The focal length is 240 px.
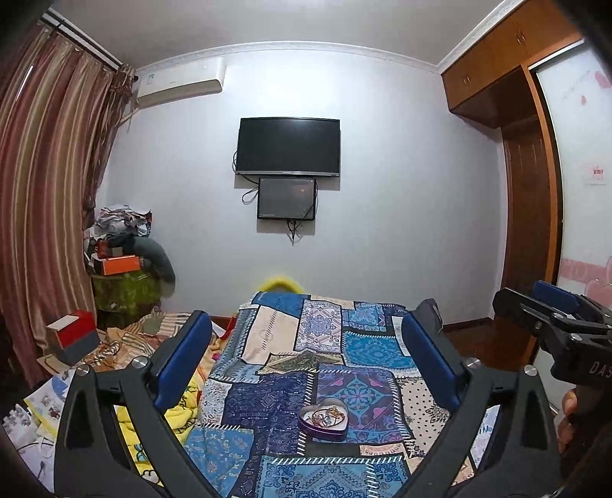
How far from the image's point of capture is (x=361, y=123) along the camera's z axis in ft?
5.235

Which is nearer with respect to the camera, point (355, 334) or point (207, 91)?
point (355, 334)

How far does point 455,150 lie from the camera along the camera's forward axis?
1.637 meters

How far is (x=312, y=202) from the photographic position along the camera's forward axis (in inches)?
62.00

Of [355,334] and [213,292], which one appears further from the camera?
[213,292]

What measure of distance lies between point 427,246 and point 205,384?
5.790 ft

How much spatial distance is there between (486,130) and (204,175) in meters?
2.657

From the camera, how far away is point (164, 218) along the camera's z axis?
1.610 meters

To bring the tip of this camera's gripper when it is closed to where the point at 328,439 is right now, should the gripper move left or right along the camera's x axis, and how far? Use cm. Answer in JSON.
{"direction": "right", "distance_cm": 3.9}

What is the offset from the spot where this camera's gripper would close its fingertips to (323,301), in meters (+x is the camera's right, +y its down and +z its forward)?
(0.075, 0.209, 0.909)

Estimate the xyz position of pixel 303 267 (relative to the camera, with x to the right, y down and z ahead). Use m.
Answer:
(-0.027, 0.146, 1.698)

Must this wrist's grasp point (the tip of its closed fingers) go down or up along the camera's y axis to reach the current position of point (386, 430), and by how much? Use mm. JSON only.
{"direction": "down", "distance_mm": 332}

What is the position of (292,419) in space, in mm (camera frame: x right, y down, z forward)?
(-29, 341, 374)

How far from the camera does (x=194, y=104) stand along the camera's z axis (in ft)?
5.029

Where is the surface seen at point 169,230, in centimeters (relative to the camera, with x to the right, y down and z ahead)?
(-108.5, -12.9, 162.1)

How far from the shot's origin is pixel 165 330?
96.5 cm

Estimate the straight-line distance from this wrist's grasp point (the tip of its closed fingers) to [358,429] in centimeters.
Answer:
39.8

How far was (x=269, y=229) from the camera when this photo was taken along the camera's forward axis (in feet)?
5.442

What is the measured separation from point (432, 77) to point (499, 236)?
1667 mm

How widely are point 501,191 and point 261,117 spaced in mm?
2315

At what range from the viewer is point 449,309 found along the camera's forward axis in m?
1.794

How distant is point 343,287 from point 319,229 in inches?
18.59

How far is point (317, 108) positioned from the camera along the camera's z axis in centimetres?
157.5

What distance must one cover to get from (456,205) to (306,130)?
1361 millimetres

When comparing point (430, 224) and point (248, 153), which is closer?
point (248, 153)
